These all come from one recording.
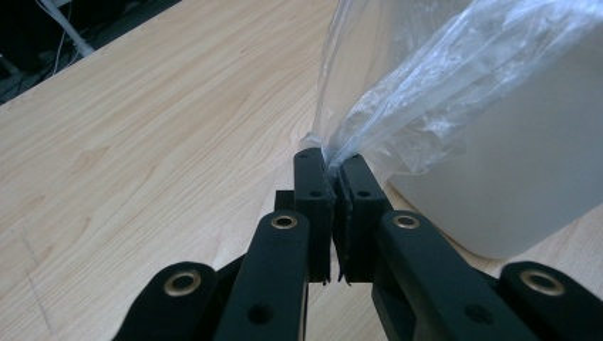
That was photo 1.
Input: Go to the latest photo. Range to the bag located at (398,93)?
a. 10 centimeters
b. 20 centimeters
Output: a. 10 centimeters
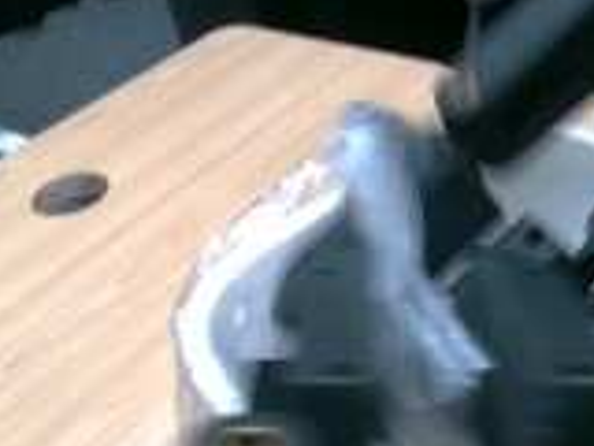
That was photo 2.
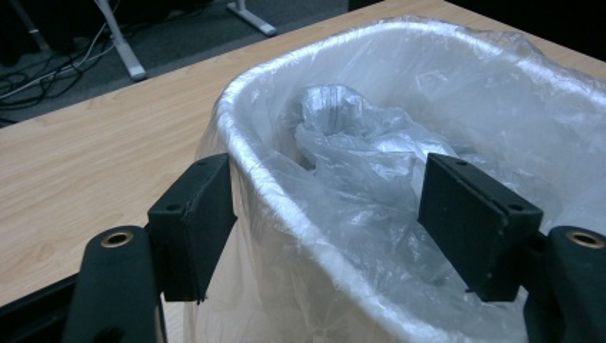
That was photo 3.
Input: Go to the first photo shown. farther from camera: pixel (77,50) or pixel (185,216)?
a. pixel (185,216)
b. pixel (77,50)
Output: b. pixel (77,50)
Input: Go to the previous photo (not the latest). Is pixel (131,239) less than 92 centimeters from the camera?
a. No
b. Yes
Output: b. Yes
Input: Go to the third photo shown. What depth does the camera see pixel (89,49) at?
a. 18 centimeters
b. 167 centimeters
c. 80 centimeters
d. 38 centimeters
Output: b. 167 centimeters
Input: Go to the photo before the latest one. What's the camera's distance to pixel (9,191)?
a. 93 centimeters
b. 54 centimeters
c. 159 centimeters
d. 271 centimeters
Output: b. 54 centimeters
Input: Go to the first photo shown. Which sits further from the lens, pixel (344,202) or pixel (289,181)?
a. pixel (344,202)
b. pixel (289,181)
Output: b. pixel (289,181)
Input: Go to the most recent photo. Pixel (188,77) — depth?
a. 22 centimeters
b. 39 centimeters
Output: b. 39 centimeters
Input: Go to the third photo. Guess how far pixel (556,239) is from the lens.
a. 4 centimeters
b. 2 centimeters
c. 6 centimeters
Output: c. 6 centimeters
